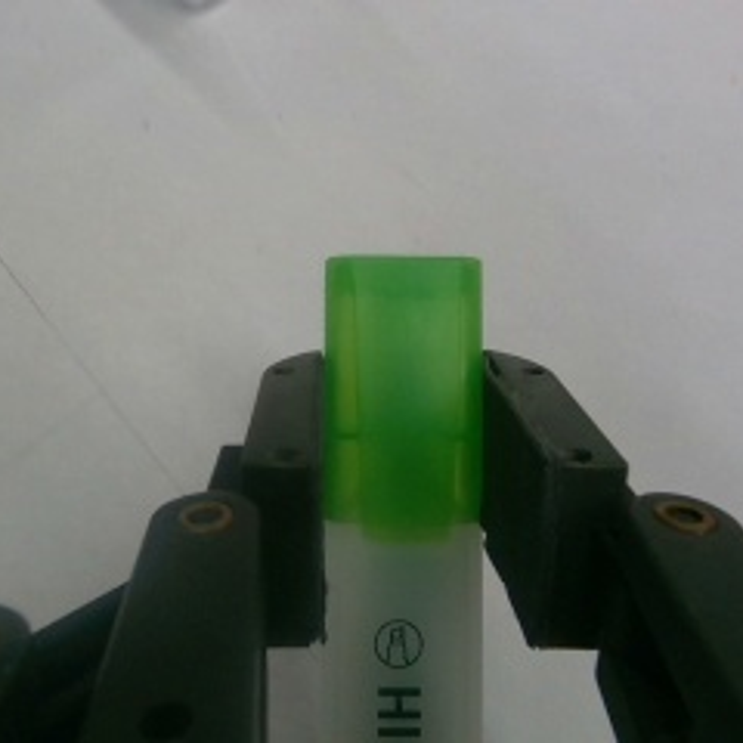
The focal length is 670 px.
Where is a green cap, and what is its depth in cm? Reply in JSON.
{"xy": [404, 363], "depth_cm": 8.9}
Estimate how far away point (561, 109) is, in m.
0.211
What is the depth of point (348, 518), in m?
0.091
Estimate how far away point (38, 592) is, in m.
0.171
